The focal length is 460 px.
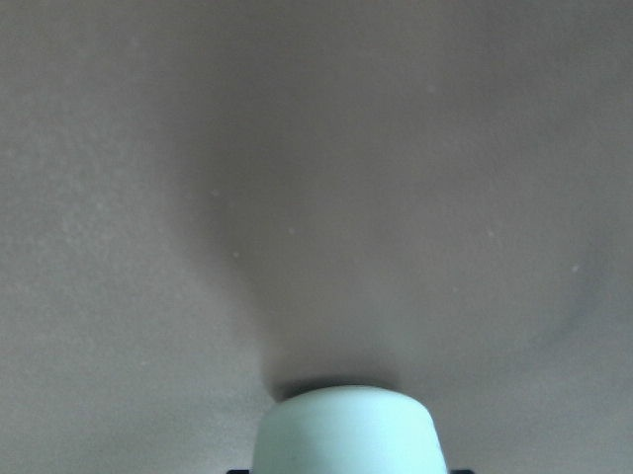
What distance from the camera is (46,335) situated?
0.12 meters

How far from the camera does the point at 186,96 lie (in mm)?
68

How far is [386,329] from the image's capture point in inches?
4.92

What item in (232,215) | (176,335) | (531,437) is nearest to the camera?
(232,215)

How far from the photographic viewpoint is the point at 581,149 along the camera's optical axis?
0.08 metres

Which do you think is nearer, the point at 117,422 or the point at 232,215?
the point at 232,215

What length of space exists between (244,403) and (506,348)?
8.7cm

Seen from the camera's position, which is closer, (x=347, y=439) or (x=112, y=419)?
(x=347, y=439)

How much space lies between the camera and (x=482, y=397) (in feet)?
0.55

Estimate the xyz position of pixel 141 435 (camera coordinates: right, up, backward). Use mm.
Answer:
(-66, -75, -174)

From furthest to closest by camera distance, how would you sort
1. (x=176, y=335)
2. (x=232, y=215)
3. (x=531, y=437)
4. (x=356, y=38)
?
(x=531, y=437)
(x=176, y=335)
(x=232, y=215)
(x=356, y=38)

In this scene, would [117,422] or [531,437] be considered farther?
[531,437]

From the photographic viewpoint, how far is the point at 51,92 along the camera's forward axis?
0.07 metres

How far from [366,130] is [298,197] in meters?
0.02

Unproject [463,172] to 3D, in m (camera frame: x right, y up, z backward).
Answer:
(0.027, 0.012, -0.083)

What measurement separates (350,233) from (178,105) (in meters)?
0.04

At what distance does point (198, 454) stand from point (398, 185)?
164mm

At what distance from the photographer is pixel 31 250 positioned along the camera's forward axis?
9.2 centimetres

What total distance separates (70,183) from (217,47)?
1.47 inches

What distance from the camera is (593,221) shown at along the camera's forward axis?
0.10 m

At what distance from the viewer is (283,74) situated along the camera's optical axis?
6.7 cm

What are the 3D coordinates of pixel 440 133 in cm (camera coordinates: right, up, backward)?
(2.1, 1.8, -7.7)

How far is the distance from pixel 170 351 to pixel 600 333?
123 mm
